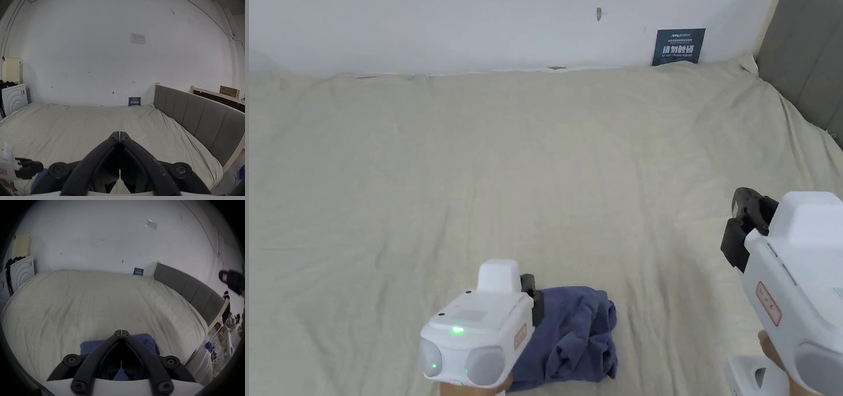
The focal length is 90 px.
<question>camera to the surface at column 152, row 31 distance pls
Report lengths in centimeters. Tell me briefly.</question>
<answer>Approximately 103.0 centimetres.</answer>
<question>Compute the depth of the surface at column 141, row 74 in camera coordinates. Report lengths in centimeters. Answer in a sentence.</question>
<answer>The camera is 118.1 centimetres from the surface at column 141, row 74.</answer>
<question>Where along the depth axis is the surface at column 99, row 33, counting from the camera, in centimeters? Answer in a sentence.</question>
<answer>It's 97.7 centimetres away.</answer>
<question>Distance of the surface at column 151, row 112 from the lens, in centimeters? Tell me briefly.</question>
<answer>94.6 centimetres, roughly.</answer>
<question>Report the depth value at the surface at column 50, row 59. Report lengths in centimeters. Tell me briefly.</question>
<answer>Somewhere near 97.1 centimetres.</answer>
